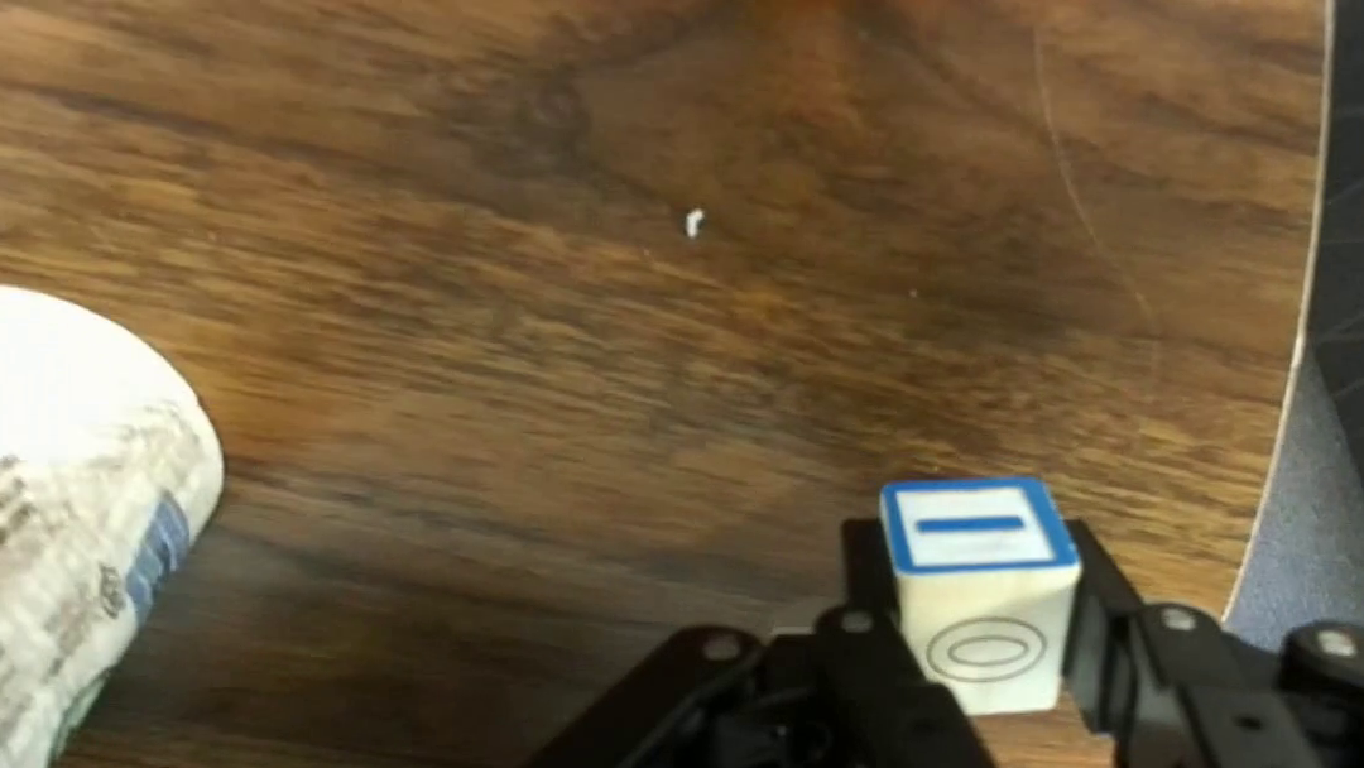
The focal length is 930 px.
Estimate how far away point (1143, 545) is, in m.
0.204
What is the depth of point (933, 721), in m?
0.099
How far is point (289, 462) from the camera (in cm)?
18.1
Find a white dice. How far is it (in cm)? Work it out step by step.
Pixel: (985, 644)
Opposite edges: (977, 480), (992, 713)
Size in pixels = √((992 - 977)² + (713 - 480)²) = 233 px
True size ≈ 3.9 cm
Depth = focal length · true size / size in pixels = 930 · 3.9 / 233 = 15.6 cm
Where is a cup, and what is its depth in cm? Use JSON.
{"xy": [83, 543], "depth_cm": 13.5}
